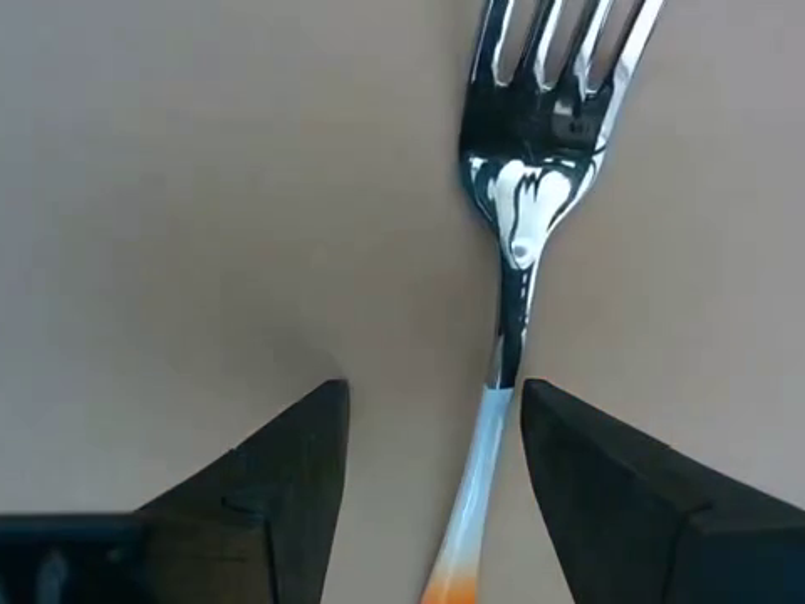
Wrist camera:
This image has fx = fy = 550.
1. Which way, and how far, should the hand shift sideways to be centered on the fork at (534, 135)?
Best guess: 1.5 centimetres to the right.
